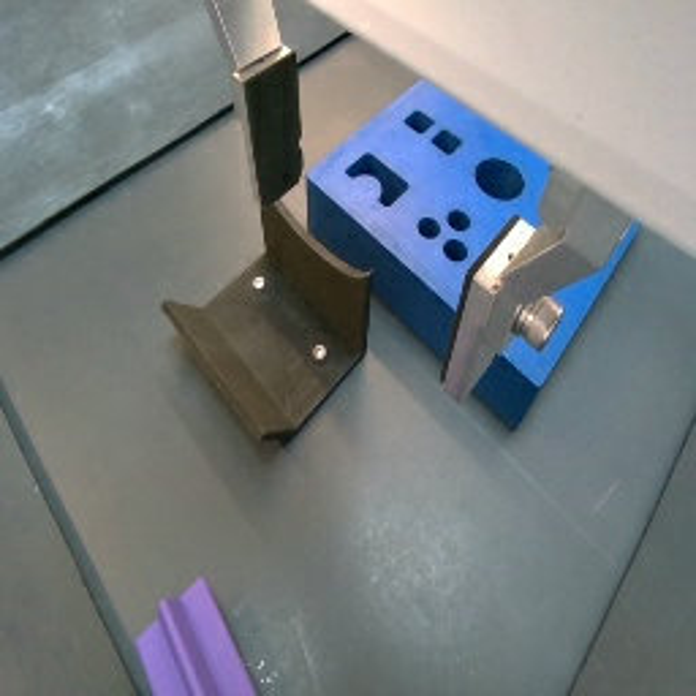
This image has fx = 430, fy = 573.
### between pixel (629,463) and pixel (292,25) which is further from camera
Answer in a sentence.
Between pixel (629,463) and pixel (292,25), the object deeper in the scene is pixel (292,25).

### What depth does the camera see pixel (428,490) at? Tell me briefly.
Pixel (428,490) is at a depth of 29.9cm.

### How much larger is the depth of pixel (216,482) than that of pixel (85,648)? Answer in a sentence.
Relative to the camera, pixel (216,482) is deeper than pixel (85,648) by 6.4cm.

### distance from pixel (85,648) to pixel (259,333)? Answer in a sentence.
The direct distance between pixel (85,648) and pixel (259,333) works out to 19.1cm.

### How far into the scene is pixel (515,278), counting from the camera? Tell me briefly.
The depth of pixel (515,278) is 10.7cm.

